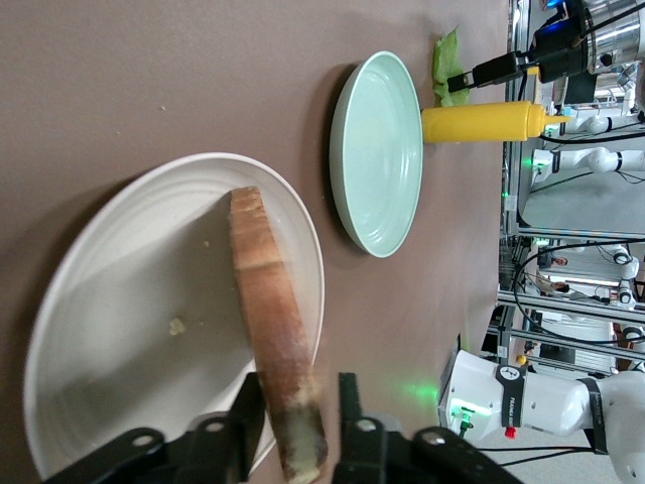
1. Looking at the gripper, is the blue plate seen at [377, 138] off to its left or its right?
right
2. Where is the slice seen at [269, 308] relative to my fingertips, in my own frame in meters?
0.012 m left, 0.038 m up and 0.005 m back
3. Along the tool's pointing axis, how far past the tip is the blue plate seen at [377, 138] in meters?
about 0.261 m
